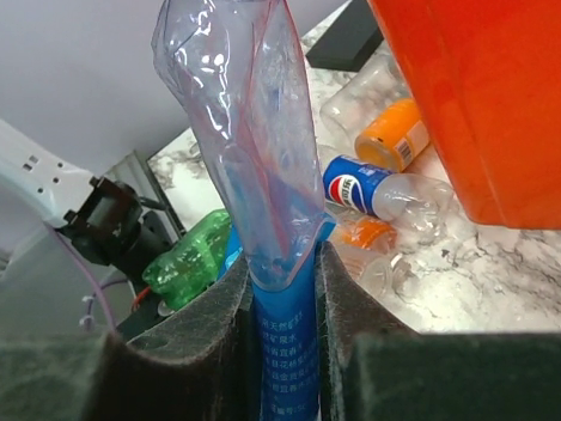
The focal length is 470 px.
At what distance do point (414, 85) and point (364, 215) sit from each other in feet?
0.624

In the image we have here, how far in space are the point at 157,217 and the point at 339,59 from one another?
1.167 feet

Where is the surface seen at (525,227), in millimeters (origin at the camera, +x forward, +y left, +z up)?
(422, -229, -17)

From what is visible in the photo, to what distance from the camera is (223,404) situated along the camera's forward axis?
67mm

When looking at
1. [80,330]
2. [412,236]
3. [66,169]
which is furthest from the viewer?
[80,330]

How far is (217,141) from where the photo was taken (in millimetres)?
100

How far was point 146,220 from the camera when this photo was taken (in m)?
0.687

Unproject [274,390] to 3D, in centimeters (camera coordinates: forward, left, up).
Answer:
(11.1, 0.1, -4.2)

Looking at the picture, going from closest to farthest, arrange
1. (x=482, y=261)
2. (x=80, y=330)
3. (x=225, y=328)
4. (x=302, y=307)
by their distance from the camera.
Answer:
(x=225, y=328) < (x=302, y=307) < (x=482, y=261) < (x=80, y=330)

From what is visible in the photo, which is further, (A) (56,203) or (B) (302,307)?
(A) (56,203)

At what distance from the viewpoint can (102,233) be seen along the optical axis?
1.761 feet

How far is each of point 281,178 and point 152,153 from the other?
0.813m

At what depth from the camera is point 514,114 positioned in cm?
30.7

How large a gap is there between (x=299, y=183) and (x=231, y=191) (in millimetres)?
17

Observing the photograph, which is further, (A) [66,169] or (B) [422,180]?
(A) [66,169]

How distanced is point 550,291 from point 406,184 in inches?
6.20

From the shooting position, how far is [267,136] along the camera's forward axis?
4.13 inches

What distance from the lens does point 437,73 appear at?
301 mm

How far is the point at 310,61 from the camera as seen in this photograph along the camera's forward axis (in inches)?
29.14

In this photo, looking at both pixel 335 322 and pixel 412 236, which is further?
pixel 412 236

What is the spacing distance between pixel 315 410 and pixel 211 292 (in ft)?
0.129

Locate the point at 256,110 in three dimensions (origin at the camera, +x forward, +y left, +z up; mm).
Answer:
(102, 5, 22)

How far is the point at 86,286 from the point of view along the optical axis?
0.699m
